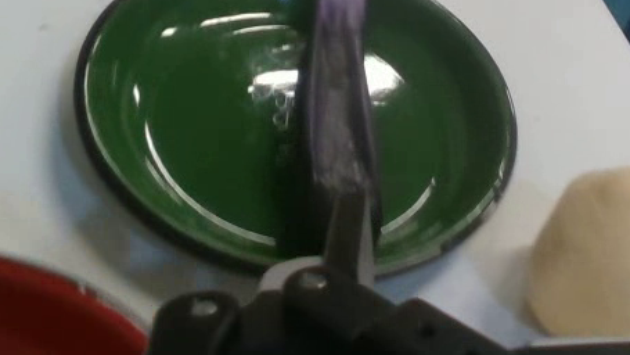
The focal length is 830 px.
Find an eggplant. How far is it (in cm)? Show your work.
Pixel: (338, 131)
Endpoints: (304, 96), (366, 92)
Size in pixels = √((366 − 304)² + (96 − 92)²) = 62 px
Actual size ≈ 3.2 cm
Depth = focal length × actual size / size in pixels = 830 × 3.2 / 62 = 42.8 cm
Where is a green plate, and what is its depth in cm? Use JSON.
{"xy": [189, 68], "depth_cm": 45.7}
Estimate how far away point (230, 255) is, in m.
0.350
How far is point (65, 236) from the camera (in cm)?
37.3
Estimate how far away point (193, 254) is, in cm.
35.4
